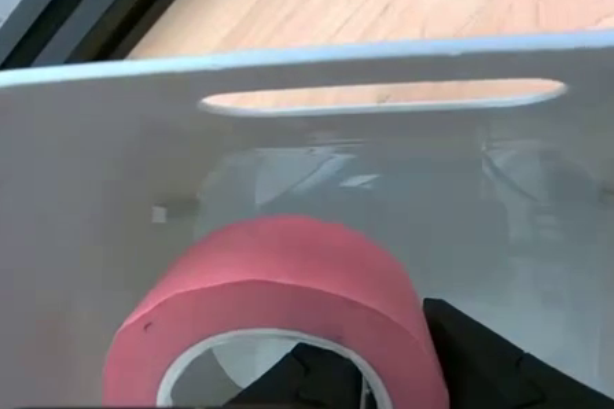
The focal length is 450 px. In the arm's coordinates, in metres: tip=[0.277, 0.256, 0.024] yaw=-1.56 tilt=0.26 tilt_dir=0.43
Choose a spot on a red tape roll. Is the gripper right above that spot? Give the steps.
Red tape roll: at (276, 291)
Going straight down, the gripper lands at: (388, 311)
Gap right in the image ≈ -0.018 m
Gap up in the image ≈ 0.014 m
Image right, in the arm's axes = (cos(yaw), sin(yaw)) = (cos(-1.56), sin(-1.56)) = (0.011, -1.000)
Image up, in the arm's axes = (-sin(yaw), cos(yaw)) = (1.000, 0.011)
Move = gap right · image right + gap up · image up = -0.018 · (0.011, -1.000) + 0.014 · (1.000, 0.011) = (0.014, 0.018) m
Target = tip + move = (0.277, 0.256) + (0.014, 0.018) = (0.291, 0.274) m
Length of the move = √(0.014² + 0.018²) = 0.023 m
Lined up (within 0.02 m)? 0.023 ≥ 0.02, so no
